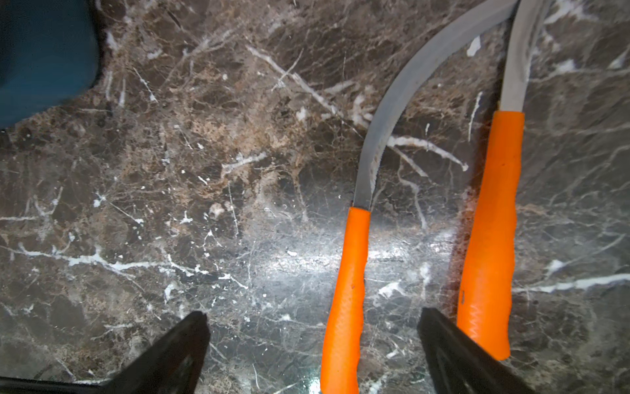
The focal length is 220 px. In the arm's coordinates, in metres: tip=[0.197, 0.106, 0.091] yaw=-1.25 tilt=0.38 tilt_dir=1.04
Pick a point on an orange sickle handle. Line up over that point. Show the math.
Orange sickle handle: pixel (484, 307)
Spot straight below the gripper: (340, 250)
Offset right in the image ~ 0.092 m
Offset up in the image ~ -0.020 m
Image right, in the arm's axes = (cos(yaw), sin(yaw)) = (cos(-1.25), sin(-1.25)) = (0.315, -0.949)
Image up, in the arm's axes = (-sin(yaw), cos(yaw)) = (0.949, 0.315)
Move = offset right * image right + offset up * image up = 0.092 * (0.315, -0.949) + (-0.020) * (0.949, 0.315) = (0.010, -0.094) m
New position = tip + move = (0.197, 0.106) + (0.010, -0.094) = (0.207, 0.012) m
Distance to move = sqrt(0.010**2 + (-0.094)**2) = 0.095 m
Lined up to begin with (within 0.02 m)? 0.095 >= 0.02, so no
